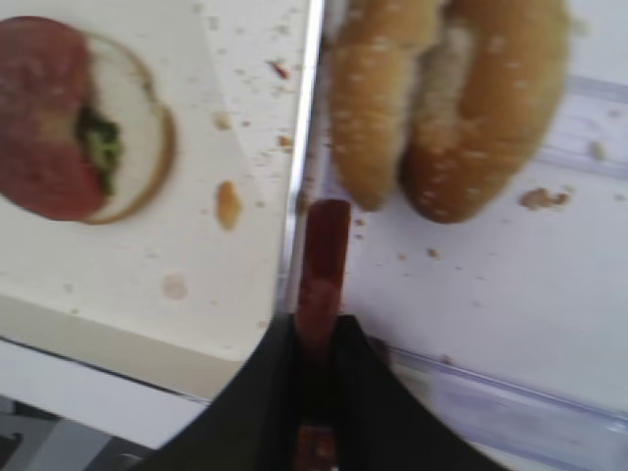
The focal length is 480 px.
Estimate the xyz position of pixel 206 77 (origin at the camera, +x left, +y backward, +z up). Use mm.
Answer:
(49, -213, 64)

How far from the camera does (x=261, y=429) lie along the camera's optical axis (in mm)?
71

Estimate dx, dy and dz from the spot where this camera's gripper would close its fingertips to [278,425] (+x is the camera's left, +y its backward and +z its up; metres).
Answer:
(0.006, 0.041, 0.000)

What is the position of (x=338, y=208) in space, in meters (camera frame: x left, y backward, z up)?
(-0.004, -0.096, 0.002)

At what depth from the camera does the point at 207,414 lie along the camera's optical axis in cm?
7.6

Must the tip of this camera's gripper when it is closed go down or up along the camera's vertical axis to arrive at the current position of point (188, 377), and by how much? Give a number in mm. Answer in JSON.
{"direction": "down", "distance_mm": 43}

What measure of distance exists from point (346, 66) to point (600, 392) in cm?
18.6

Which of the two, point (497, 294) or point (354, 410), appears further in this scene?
point (497, 294)

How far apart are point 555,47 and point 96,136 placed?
0.18 meters

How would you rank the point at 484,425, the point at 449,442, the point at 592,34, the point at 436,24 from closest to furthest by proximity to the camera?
1. the point at 449,442
2. the point at 436,24
3. the point at 592,34
4. the point at 484,425

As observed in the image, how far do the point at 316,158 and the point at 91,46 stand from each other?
10.7 cm

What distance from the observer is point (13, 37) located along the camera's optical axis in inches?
7.86

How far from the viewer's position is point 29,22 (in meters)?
0.20

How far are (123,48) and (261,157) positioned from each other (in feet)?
0.25

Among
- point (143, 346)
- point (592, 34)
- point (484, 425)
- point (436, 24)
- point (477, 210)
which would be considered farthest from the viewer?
point (143, 346)

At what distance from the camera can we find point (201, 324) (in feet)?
0.80

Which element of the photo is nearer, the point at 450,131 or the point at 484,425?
the point at 450,131

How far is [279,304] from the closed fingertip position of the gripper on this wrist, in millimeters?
115

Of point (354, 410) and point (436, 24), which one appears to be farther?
point (436, 24)

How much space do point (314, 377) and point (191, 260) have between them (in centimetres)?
14.7

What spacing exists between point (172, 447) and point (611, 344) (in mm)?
203

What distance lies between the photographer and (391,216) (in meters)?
0.21

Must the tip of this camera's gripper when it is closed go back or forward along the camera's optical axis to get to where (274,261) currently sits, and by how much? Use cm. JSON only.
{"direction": "forward", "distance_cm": 10.9}

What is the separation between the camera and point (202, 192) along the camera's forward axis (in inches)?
8.91

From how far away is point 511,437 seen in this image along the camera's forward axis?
0.735 ft

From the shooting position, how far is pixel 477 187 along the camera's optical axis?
13.3cm

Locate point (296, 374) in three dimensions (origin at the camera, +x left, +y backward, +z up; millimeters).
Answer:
(4, -103, -33)
